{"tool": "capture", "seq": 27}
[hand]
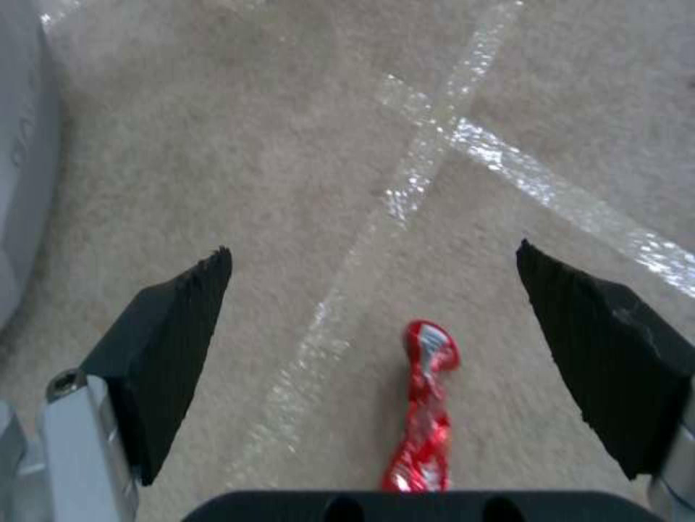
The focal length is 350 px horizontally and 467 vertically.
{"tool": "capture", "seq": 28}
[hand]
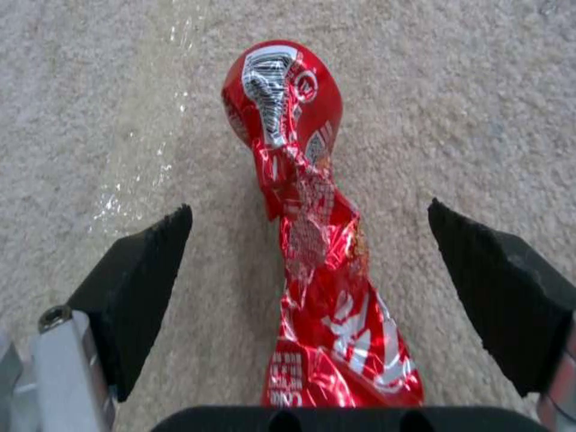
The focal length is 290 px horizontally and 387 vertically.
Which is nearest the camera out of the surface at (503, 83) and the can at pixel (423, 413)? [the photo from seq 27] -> the can at pixel (423, 413)
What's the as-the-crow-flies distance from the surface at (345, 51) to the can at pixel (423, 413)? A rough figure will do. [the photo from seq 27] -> 38 centimetres
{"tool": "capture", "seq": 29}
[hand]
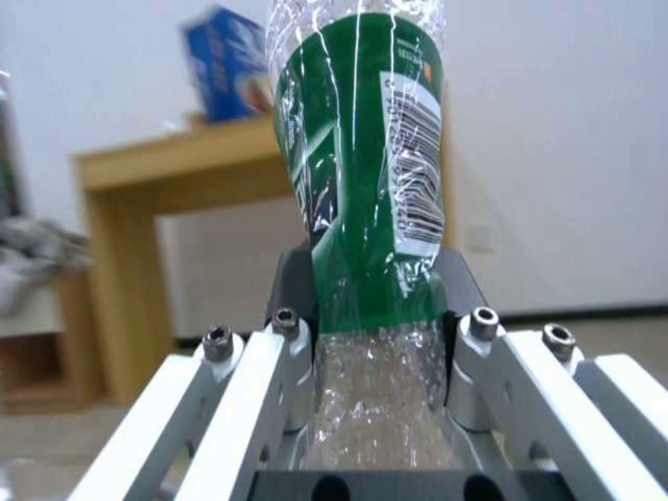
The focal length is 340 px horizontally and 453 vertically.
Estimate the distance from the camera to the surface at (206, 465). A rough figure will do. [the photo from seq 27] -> 30 centimetres
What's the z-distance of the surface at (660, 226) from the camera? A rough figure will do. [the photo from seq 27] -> 39 centimetres
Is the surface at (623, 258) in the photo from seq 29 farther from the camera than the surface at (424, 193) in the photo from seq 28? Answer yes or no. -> yes
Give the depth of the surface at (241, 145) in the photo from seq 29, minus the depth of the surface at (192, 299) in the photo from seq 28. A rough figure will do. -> 108 centimetres
